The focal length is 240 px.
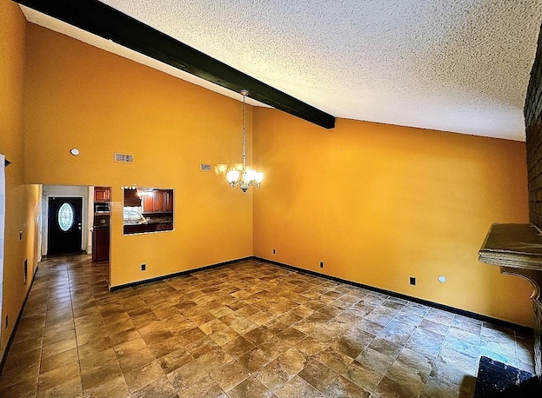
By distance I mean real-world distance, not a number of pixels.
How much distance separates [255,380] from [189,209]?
409 cm

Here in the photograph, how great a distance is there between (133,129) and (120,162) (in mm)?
718

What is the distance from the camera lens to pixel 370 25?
1.19 meters

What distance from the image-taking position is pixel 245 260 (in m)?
6.86

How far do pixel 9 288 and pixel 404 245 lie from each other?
18.6 ft

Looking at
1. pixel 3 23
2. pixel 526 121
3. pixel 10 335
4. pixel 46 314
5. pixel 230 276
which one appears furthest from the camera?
pixel 230 276

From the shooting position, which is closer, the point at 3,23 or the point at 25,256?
the point at 3,23

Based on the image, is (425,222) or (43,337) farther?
(425,222)

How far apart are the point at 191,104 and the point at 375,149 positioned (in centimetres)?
421

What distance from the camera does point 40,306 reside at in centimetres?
408

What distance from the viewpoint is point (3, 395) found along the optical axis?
219 cm

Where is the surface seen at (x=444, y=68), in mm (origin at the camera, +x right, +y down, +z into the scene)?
(1034, -777, 1420)

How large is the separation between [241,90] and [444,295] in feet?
14.5

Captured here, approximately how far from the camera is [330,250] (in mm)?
5263

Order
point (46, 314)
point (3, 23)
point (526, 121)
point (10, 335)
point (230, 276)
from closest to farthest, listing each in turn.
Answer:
point (526, 121) < point (3, 23) < point (10, 335) < point (46, 314) < point (230, 276)

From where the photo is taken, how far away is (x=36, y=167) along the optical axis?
153 inches

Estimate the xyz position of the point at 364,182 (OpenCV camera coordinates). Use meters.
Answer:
(1.84, -0.31, 4.69)

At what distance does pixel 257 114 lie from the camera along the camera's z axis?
22.7 ft

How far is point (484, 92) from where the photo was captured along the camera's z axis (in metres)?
1.62

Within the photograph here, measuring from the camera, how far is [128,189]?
488 centimetres

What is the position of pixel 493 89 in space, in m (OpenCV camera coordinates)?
(1.45, -0.71, 1.56)

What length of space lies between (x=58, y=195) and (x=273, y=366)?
374 inches

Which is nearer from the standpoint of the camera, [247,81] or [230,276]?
[247,81]
